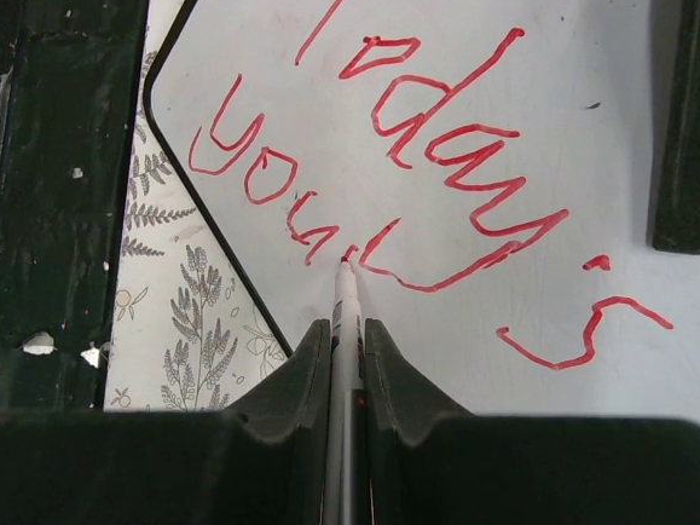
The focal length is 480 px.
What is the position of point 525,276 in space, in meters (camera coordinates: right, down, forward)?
(0.056, 0.004, 0.151)

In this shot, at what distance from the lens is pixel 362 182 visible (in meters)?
0.179

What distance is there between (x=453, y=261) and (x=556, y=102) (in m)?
0.060

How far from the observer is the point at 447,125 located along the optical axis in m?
0.152

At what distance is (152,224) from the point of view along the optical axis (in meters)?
0.247

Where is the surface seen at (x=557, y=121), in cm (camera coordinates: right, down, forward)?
(5.8, -3.9, 13.2)

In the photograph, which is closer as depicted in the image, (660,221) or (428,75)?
(660,221)

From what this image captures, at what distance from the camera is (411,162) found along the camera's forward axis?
0.164 m

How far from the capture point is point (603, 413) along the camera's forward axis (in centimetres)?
15.0

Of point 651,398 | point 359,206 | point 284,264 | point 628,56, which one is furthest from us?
point 284,264

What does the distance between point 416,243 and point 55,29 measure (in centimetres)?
23.7

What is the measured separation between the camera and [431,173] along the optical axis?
0.160 m

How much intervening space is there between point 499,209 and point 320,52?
0.290 feet

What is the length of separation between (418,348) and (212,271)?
0.119 metres

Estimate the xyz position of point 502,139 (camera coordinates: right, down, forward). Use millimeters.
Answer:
(46, -37, 142)

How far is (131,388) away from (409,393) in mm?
199

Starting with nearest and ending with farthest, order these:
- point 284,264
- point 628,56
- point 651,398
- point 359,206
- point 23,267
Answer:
point 628,56, point 651,398, point 359,206, point 284,264, point 23,267

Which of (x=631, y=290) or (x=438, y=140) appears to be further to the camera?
(x=438, y=140)

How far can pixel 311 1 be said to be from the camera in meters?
0.172

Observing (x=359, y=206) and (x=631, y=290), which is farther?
(x=359, y=206)

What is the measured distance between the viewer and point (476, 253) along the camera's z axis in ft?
0.520

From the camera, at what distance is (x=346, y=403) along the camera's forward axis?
0.331 ft
